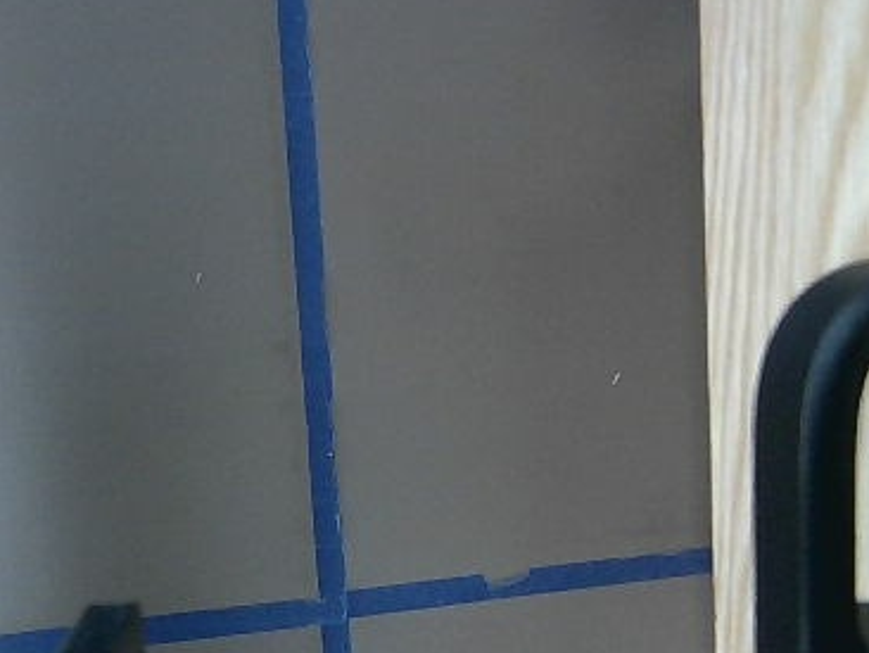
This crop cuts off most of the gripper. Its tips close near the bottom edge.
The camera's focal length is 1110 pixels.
In this camera frame, is the bar @ [803, 604] above or below where the gripper is pointing, i.e. should it move up or down? Format: JSON

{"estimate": "up"}

Does reaching the bar @ [803, 604] mean moving the hand left or right? Format: JSON

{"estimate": "right"}

